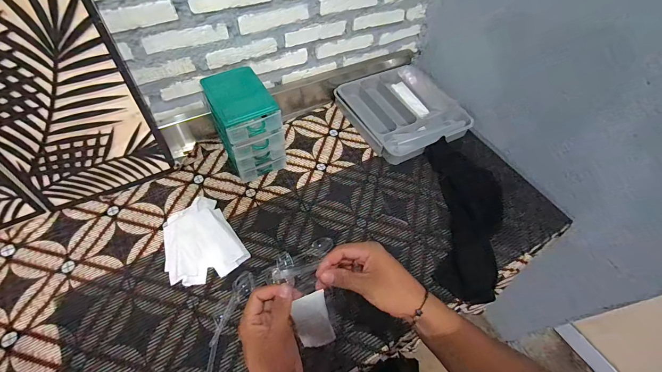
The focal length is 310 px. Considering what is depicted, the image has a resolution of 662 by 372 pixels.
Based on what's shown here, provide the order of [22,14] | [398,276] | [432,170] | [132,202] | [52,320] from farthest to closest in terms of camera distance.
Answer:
[432,170], [132,202], [52,320], [22,14], [398,276]

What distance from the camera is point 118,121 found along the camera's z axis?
0.692m

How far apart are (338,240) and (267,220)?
18.5 centimetres

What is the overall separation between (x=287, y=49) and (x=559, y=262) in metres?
1.137

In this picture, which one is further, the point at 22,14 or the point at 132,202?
the point at 132,202

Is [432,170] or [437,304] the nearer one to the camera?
[437,304]

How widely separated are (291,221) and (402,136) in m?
0.412

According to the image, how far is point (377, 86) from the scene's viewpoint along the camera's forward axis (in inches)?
40.92

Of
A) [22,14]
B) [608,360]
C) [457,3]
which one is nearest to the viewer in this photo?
[22,14]

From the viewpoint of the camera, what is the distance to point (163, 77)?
2.440ft

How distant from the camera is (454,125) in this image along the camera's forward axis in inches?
36.16

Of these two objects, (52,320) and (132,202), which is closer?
(52,320)

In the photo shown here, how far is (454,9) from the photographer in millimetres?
993

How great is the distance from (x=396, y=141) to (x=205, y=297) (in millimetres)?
630

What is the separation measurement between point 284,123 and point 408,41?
52.2cm

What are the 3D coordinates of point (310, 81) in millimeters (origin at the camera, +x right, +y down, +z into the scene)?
(-64, -328, 962)

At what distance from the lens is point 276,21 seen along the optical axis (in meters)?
0.787

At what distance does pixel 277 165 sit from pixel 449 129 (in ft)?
1.702

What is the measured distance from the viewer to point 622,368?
1141 millimetres

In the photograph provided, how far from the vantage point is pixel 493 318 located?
1.420 meters

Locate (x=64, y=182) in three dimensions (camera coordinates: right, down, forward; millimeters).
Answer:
(-619, -9, 717)

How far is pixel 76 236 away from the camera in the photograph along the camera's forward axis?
0.713m

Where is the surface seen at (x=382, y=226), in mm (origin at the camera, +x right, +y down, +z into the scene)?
(130, 102, 780)
